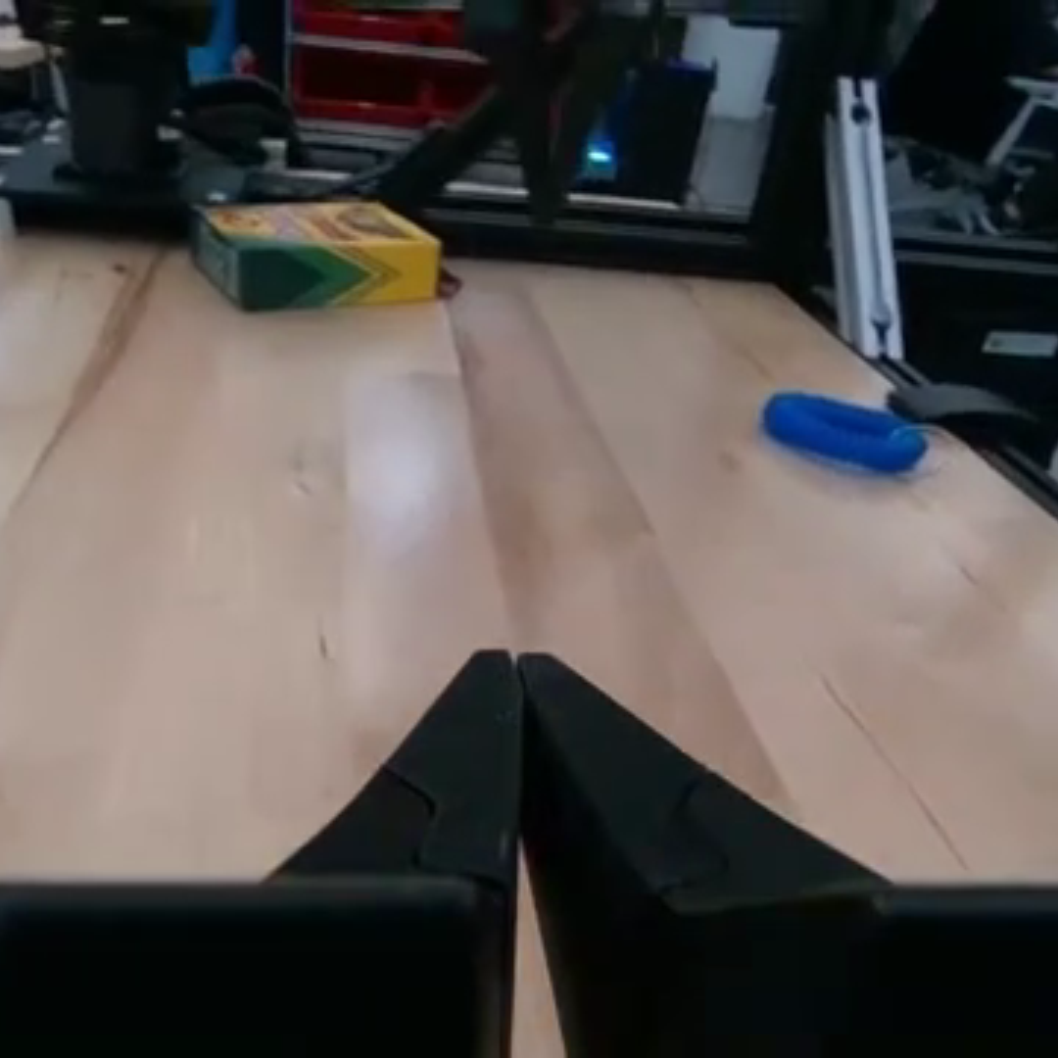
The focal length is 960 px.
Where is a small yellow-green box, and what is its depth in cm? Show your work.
Position in the image: (301, 254)
Endpoints: (198, 260), (439, 248)
Size in pixels = √((439 - 198)² + (260 - 248)²) = 241 px
True size ≈ 11.0 cm
Distance from the camera = focal length × true size / size in pixels = 960 × 11.0 / 241 = 43.8 cm
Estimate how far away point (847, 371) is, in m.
0.425
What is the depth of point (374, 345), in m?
0.393
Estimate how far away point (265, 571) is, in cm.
25.0
